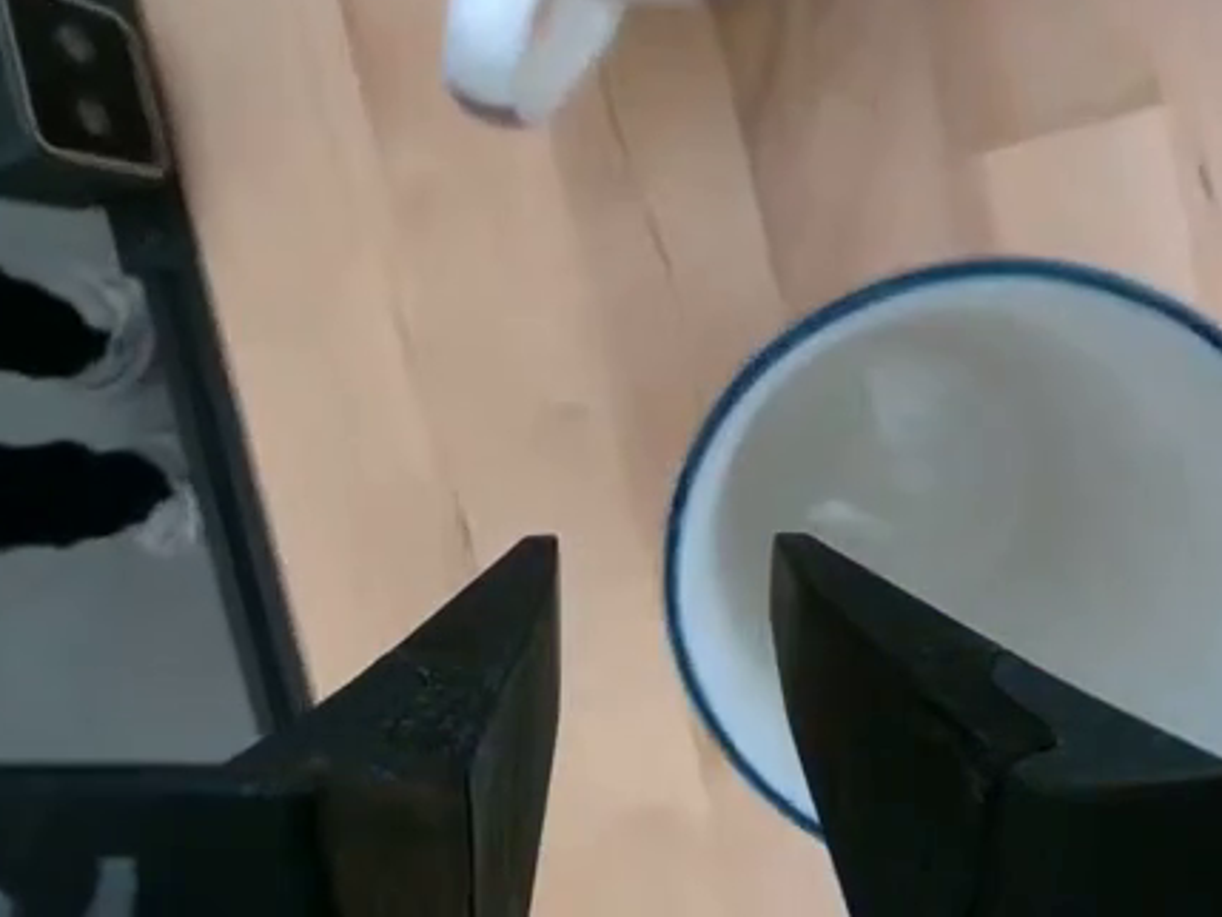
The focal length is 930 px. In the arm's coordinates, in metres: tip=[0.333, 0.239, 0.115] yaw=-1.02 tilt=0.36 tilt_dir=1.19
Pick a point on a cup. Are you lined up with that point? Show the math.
Cup: at (1194, 494)
Spot straight below the gripper: (738, 448)
Error right in the image ≈ 0.070 m
Error up in the image ≈ 0.005 m (as if seen from straight overhead; perspective puts the point's pixel below the landing spot)
Image right, in the arm's axes = (cos(yaw), sin(yaw)) = (cos(-1.02), sin(-1.02)) = (0.523, -0.852)
Image up, in the arm's axes = (-sin(yaw), cos(yaw)) = (0.852, 0.523)
Move = error right · image right + error up · image up = 0.070 · (0.523, -0.852) + 0.005 · (0.852, 0.523) = (0.041, -0.057) m
Target = tip + move = (0.333, 0.239) + (0.041, -0.057) = (0.374, 0.182) m
Length of the move = √(0.041² + (-0.057)²) = 0.070 m
Lined up (within 0.02 m)? 0.070 ≥ 0.02, so no
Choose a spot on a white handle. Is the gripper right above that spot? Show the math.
White handle: at (517, 61)
Spot straight below the gripper: (738, 448)
Error right in the image ≈ -0.034 m
Error up in the image ≈ 0.073 m
Image right, in the arm's axes = (cos(yaw), sin(yaw)) = (cos(-1.02), sin(-1.02)) = (0.523, -0.852)
Image up, in the arm's axes = (-sin(yaw), cos(yaw)) = (0.852, 0.523)
Move = error right · image right + error up · image up = -0.034 · (0.523, -0.852) + 0.073 · (0.852, 0.523) = (0.044, 0.067) m
Target = tip + move = (0.333, 0.239) + (0.044, 0.067) = (0.377, 0.306) m
Length of the move = √(0.044² + 0.067²) = 0.080 m
Lined up (within 0.02 m)? 0.080 ≥ 0.02, so no
